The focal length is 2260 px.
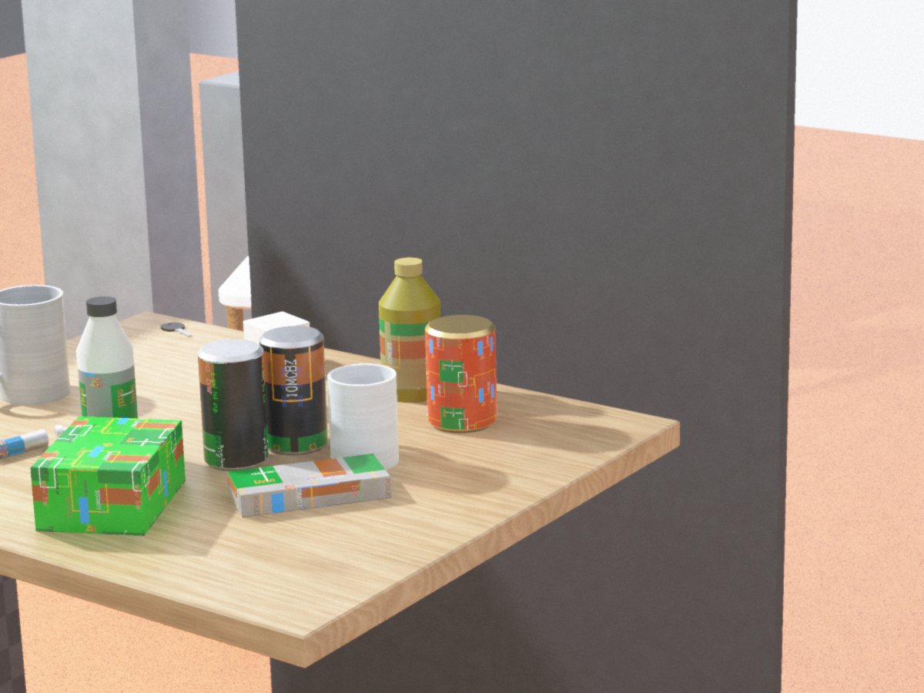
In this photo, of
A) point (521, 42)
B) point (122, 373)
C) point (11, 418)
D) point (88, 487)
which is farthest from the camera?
point (521, 42)

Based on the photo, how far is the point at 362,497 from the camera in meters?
2.201

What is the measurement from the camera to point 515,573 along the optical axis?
286.9cm

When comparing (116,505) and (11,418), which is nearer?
(116,505)

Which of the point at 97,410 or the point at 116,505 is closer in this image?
the point at 116,505

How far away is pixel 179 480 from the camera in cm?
224.3

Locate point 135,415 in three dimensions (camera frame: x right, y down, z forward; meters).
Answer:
(-0.334, 0.070, 2.312)

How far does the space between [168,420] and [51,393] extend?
0.306 meters

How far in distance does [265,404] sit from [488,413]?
0.803 feet

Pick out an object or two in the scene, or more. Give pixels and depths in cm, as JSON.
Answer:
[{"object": "bottle", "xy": [105, 364], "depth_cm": 227.4}, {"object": "key", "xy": [175, 328], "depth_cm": 274.5}]

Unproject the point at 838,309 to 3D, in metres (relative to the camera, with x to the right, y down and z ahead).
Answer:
(0.856, -0.085, 5.146)

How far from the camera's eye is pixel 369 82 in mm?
2796

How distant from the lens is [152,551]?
6.876 ft

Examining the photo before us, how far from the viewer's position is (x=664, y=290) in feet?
8.610

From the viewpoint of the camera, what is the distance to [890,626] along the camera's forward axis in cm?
354.4

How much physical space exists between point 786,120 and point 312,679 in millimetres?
1120

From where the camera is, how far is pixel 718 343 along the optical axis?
8.533ft

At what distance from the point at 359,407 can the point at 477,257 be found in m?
0.557
